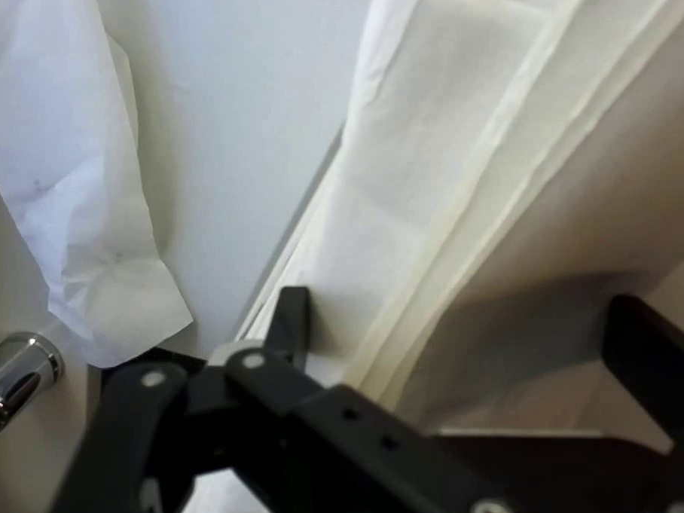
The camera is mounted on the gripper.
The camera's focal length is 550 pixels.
<question>Distance of point 4,190 from the lens? A rough figure will do.</question>
<answer>31 centimeters</answer>
<question>How far is it from point 38,245 over to point 53,112? A rough figure will do.</question>
<answer>8 centimeters</answer>
<question>Depth estimate for point 490,230, please. A rough figure will do.</question>
<answer>12 centimeters</answer>
<question>need distance point 4,190 to point 581,146
A rough figure will do.</question>
<answer>30 centimeters</answer>
